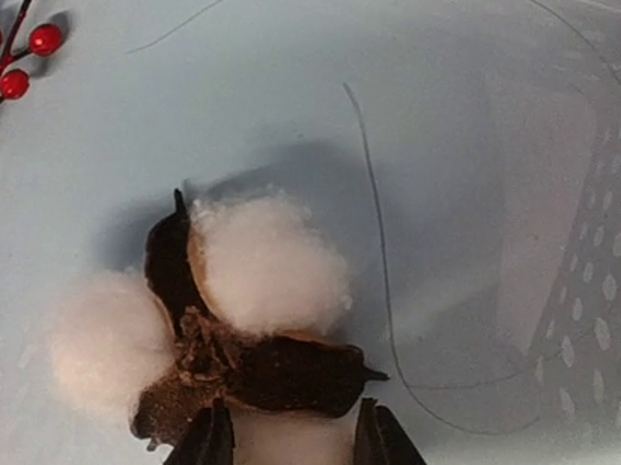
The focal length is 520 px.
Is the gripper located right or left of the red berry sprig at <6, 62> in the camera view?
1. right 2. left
1. right

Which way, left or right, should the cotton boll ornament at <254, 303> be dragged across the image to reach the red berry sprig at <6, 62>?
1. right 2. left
2. left

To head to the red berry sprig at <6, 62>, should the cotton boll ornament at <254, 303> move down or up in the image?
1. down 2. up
2. up

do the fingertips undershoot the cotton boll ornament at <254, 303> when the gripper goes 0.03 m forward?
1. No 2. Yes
1. No

